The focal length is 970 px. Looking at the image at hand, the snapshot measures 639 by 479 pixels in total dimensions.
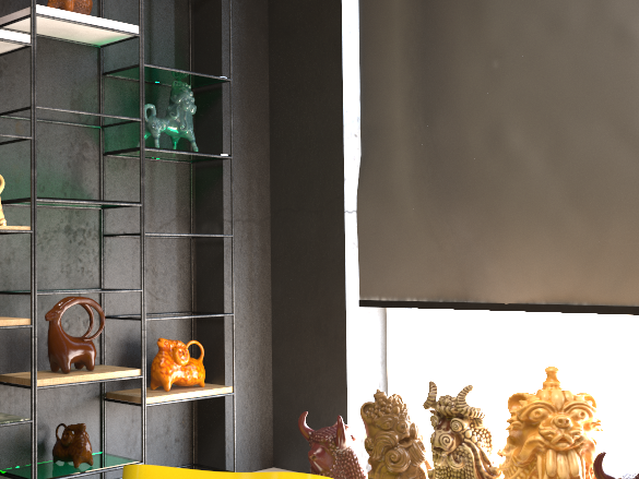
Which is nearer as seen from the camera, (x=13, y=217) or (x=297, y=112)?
(x=13, y=217)

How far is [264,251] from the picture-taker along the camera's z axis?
4395mm

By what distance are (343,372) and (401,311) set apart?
41cm

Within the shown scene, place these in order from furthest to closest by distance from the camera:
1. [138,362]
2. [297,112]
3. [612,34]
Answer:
1. [297,112]
2. [138,362]
3. [612,34]

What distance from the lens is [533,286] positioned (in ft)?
11.7

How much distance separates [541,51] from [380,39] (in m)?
0.74

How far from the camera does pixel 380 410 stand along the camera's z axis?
10.5 feet

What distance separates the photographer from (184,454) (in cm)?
423

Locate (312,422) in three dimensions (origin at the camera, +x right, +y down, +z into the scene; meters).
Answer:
(-0.03, 0.80, 4.24)

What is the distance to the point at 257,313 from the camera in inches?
171

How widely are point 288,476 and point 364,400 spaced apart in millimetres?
1502

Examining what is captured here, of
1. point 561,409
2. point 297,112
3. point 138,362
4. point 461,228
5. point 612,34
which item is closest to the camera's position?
point 561,409

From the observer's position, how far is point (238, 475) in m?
2.82

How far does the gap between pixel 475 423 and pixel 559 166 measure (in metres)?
1.02

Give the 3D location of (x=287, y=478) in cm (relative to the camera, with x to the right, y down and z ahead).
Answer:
(-9, 67, 273)

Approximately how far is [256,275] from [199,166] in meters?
0.55

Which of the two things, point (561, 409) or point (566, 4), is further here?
point (566, 4)

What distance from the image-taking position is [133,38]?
3.80m

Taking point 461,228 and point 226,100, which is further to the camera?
point 226,100

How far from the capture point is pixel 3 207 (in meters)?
3.58

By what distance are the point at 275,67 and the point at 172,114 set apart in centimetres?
63

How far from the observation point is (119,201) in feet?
12.1

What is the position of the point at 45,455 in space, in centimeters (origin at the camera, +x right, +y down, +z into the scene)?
(-107, 84, 369)
